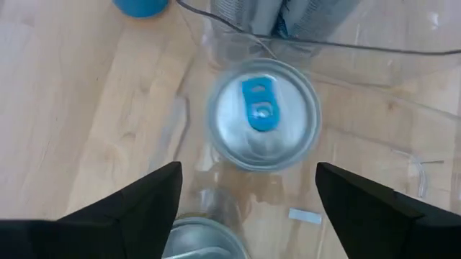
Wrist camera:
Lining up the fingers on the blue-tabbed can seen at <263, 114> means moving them 0.003 meters to the right and 0.027 meters up.
